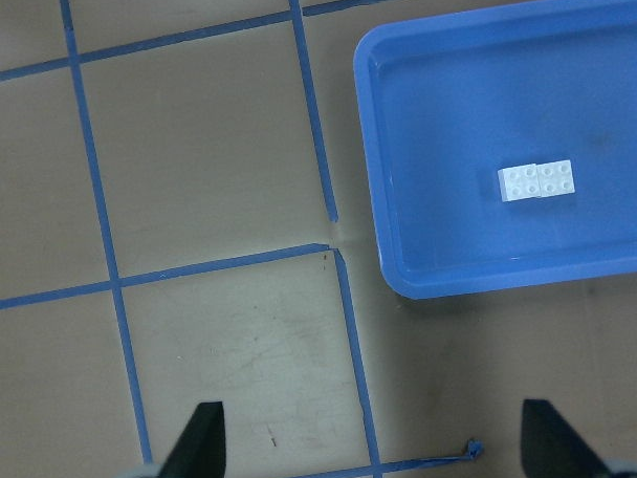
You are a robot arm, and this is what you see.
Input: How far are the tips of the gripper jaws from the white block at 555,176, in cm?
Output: 38.3 cm
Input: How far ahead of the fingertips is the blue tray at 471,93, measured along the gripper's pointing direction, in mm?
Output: 350 mm
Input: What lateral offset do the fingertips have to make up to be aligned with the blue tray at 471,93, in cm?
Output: Right: 12.3 cm
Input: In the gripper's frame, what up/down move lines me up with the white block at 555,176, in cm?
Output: Up: 7.7 cm
